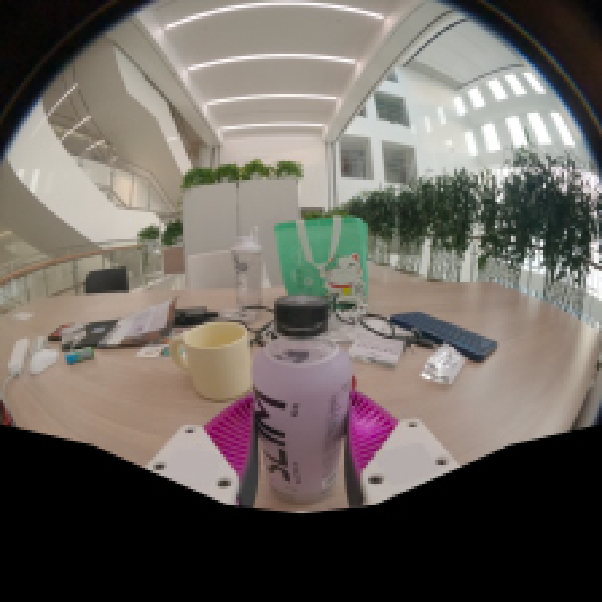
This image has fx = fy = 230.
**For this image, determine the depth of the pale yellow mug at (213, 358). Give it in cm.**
26.9

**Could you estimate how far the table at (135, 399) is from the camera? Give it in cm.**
25.5

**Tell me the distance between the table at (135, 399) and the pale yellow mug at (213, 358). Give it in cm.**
15.6

